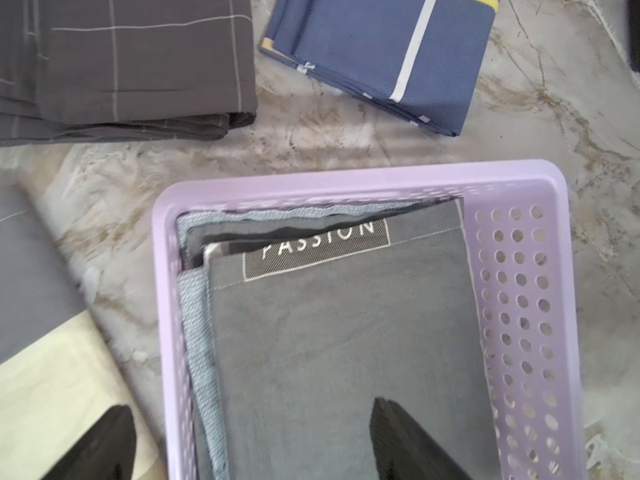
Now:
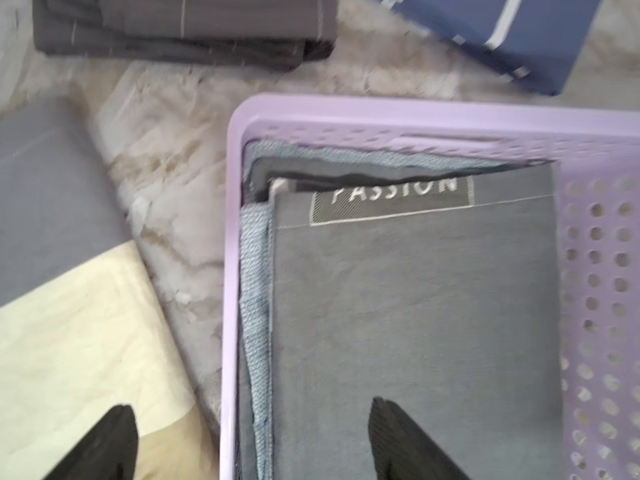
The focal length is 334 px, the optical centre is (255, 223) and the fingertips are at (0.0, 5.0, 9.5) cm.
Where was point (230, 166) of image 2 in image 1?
[157, 249]
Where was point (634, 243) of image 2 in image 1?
[527, 265]
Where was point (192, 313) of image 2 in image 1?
[150, 369]
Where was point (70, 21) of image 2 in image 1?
[11, 117]
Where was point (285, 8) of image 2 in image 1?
[208, 87]
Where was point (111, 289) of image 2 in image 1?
[67, 360]
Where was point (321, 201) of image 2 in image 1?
[252, 259]
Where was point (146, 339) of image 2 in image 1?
[104, 402]
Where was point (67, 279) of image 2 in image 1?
[25, 355]
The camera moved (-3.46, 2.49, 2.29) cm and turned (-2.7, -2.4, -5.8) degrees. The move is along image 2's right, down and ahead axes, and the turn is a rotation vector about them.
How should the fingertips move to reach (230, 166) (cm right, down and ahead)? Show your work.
Match in image 1: (157, 249)
Lens distortion: small
Without the rotation = (157, 249) rotated by (2.7, 2.4, 5.8) degrees = (171, 224)
Disparity in x = 171 - 230 = -59 px
Pixels from centre = 171 - 255 = -84 px
Depth = (focal length * move right - pixels from centre * move ahead) / disparity = (334 * (-3.46) - (-84) * 2.29) / (-59) = (-1155.64 - (-192.36)) / (-59) = -963.28 / (-59) = 16.3 cm
Right of the camera: about -1.2 cm
Down from the camera: about -2.6 cm
From the fingertips = (right, down, depth) - fingertips = (-1.2, -2.6, 16.3) - (0.0, 5.0, 9.5) = (-1.2, -7.6, 6.8) cm
Between the fingers? no
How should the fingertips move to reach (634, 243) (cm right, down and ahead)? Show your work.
Match in image 1: (527, 265)
Lens distortion: small
Without the rotation = (527, 265) rotated by (2.7, 2.4, 5.8) degrees = (544, 279)
Disparity in x = 544 - 634 = -90 px
Pixels from centre = 544 - 255 = 289 px
Depth = (focal length * move right - pixels from centre * move ahead) / disparity = (334 * (-3.46) - 289 * 2.29) / (-90) = (-1155.64 - 661.81) / (-90) = -1817.45 / (-90) = 20.2 cm
Right of the camera = (x - centre x) * depth / focal length = (634 - 255) * 20.2 / 334 = 22.9 cm
Down from the camera = (y - centre y) * depth / focal length = (243 - 223) * 20.2 / 334 = 1.2 cm
From the fingertips = (right, down, depth) - fingertips = (22.9, 1.2, 20.2) - (0.0, 5.0, 9.5) = (22.9, -3.8, 10.7) cm
Between the fingers? no
